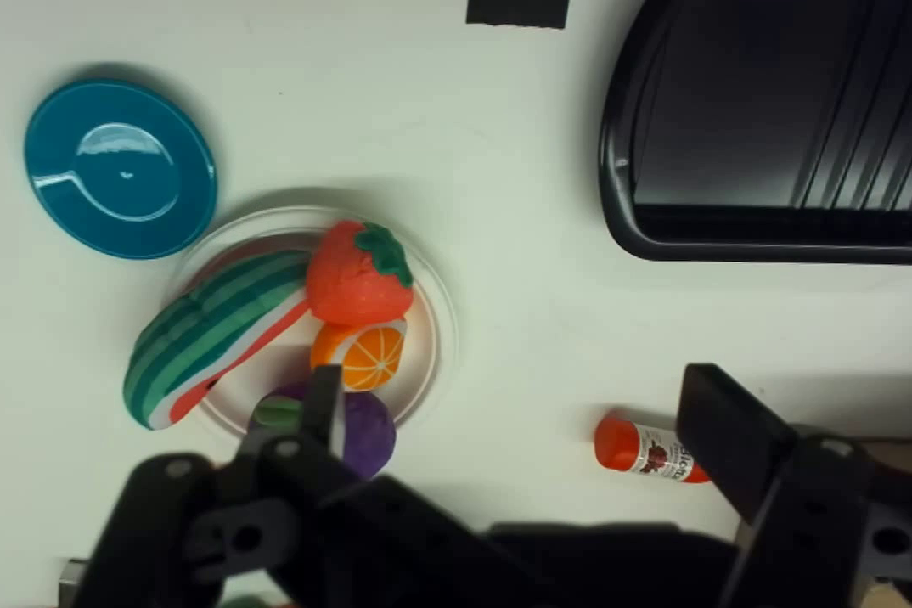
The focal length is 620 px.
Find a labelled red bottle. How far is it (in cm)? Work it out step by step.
Position in the image: (653, 449)
Edges: (647, 474), (658, 428)
Size in the image = √((658 − 647)² + (474 − 428)²) = 47 px
Real size ≈ 3.0 cm
Depth = focal length × real size ÷ size in the image = 620 × 3.0 ÷ 47 = 39.6 cm
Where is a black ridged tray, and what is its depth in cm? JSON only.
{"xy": [759, 154], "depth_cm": 34.2}
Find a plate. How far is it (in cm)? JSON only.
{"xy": [428, 340], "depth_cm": 38.5}
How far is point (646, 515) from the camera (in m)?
0.48
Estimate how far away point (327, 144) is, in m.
0.34
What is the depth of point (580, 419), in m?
0.43
